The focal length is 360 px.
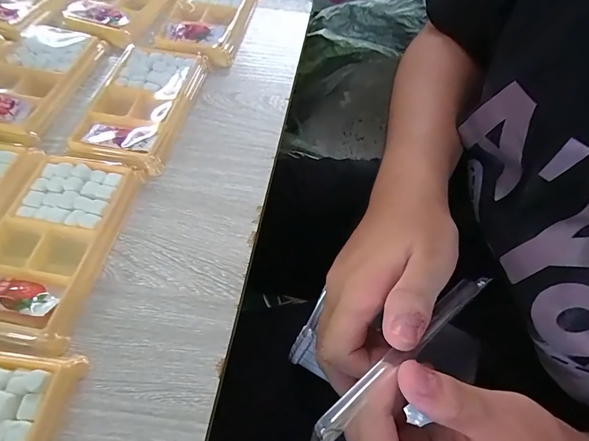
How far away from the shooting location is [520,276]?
0.229 metres

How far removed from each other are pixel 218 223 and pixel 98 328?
100mm

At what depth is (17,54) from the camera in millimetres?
335

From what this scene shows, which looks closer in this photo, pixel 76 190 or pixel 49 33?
pixel 76 190

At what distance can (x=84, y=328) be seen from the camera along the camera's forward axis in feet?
0.690

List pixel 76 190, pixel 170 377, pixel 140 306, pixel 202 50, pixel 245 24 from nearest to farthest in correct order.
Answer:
pixel 170 377 < pixel 140 306 < pixel 76 190 < pixel 202 50 < pixel 245 24

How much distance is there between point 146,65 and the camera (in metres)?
0.327

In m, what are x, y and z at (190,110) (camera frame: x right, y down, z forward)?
(-0.090, -0.093, 0.315)

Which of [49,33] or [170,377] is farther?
[49,33]

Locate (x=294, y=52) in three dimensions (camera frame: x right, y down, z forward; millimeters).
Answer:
(-1, -162, 365)

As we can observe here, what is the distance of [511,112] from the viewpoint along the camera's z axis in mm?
237

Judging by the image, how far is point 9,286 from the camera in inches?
8.45

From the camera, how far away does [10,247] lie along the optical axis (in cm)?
23.4

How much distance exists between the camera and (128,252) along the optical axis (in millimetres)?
238

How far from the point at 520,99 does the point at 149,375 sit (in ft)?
0.903

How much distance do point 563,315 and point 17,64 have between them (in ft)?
1.529

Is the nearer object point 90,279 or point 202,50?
point 90,279

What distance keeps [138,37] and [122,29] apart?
0.67 inches

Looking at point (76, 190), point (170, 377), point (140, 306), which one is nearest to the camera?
point (170, 377)

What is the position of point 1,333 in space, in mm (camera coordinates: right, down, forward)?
(-169, 66, 199)

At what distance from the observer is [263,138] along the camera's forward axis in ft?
0.983

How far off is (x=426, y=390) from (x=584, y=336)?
0.393 feet

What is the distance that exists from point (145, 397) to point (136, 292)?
0.064 m
